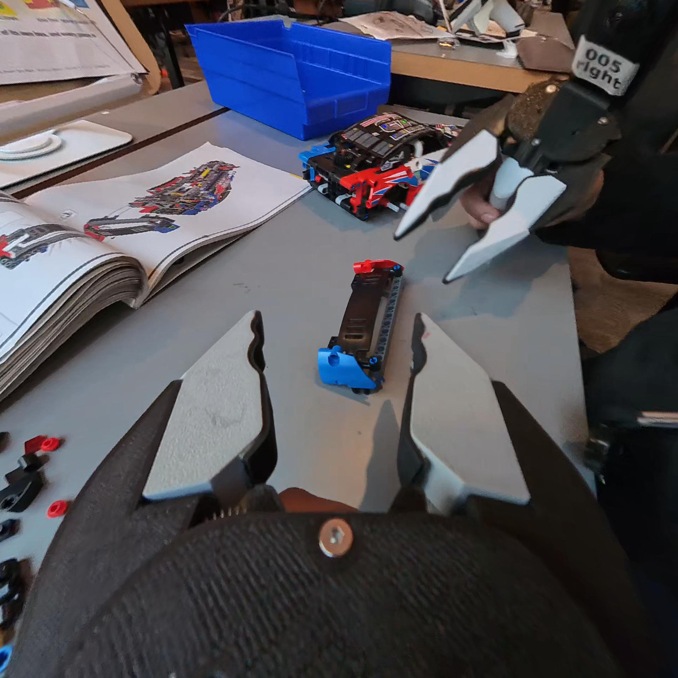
The scene depth at the surface at column 353, row 669 is 1.5 in.
The range from the camera to the surface at column 613, row 195 is 10.4 in.
The surface at column 201, row 328 has a depth from the camera of 8.7 in.
Seen from the camera, of the surface at column 179, row 273 and the surface at column 98, row 298 the further one is the surface at column 179, row 273.
The depth of the surface at column 607, row 280 minus the depth of the surface at column 556, row 391 comes out to 44.7 in.
distance from the surface at column 613, row 195 to the surface at column 179, row 273 is roughly 15.9 in
The segment joining the surface at column 201, row 328 and the surface at column 607, row 280 has a length of 70.4 in.
